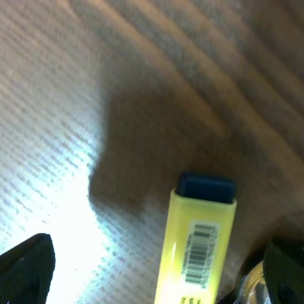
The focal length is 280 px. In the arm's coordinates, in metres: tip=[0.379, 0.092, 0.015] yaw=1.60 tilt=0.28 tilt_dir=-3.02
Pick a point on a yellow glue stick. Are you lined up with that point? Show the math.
Yellow glue stick: at (201, 248)
Where the gripper would land: (156, 218)
Gap right in the image ≈ 0.019 m
Gap up in the image ≈ -0.006 m
Image right, in the arm's axes = (cos(yaw), sin(yaw)) = (cos(1.60), sin(1.60)) = (-0.029, 1.000)
Image up, in the arm's axes = (-sin(yaw), cos(yaw)) = (-1.000, -0.029)
Move = gap right * image right + gap up * image up = 0.019 * (-0.029, 1.000) + (-0.006) * (-1.000, -0.029) = (0.005, 0.019) m
New position = tip + move = (0.379, 0.092) + (0.005, 0.019) = (0.384, 0.111) m
Distance to move = sqrt(0.005^2 + 0.019^2) = 0.01965 m
Lined up (within 0.02 m)? 0.01965 < 0.02, so yes
